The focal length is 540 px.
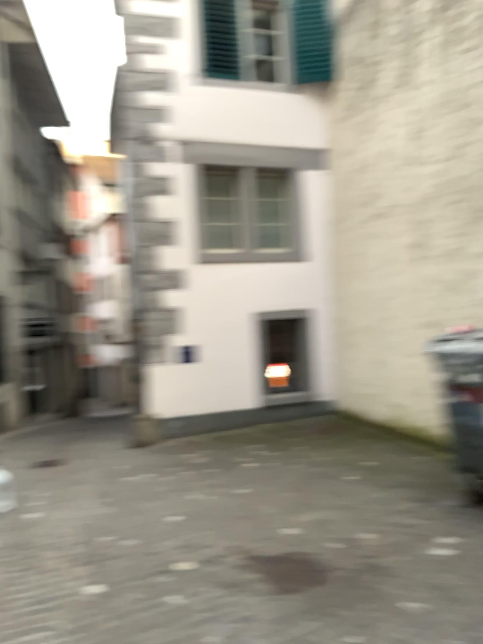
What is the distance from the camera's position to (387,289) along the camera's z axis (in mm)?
1845

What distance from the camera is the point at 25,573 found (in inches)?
149

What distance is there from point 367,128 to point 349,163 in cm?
40

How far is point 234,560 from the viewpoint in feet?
11.6

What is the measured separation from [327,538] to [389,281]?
8.26 feet

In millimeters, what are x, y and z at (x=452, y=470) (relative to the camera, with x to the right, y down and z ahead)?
(1771, 1266, 4582)

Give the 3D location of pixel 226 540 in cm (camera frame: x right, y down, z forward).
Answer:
(-11, 157, 388)

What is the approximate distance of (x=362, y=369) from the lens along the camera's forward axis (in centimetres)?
217

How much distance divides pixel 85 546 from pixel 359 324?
304 cm

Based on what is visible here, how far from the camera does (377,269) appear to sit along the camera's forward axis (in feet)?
6.34

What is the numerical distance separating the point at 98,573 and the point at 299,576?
1356mm

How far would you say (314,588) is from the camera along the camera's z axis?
10.0 feet

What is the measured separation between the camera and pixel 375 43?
2342mm

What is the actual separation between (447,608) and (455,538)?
0.86 metres

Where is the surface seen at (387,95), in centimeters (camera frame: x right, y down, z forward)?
(52, -80, 194)

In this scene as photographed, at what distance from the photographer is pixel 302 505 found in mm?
4453

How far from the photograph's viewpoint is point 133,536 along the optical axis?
13.8 feet
